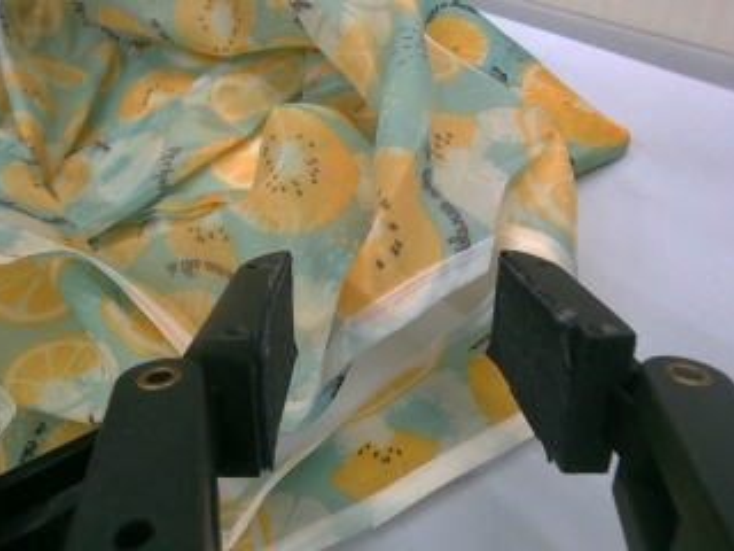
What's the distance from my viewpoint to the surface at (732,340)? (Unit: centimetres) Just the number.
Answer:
13.2
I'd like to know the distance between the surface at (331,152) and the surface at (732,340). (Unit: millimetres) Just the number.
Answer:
123
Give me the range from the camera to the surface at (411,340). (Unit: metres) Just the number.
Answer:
0.117
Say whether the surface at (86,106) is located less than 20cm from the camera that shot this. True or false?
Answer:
false
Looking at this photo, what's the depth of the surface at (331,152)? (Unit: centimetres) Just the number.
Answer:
15.1
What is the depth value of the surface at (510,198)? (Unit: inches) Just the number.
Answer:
5.0
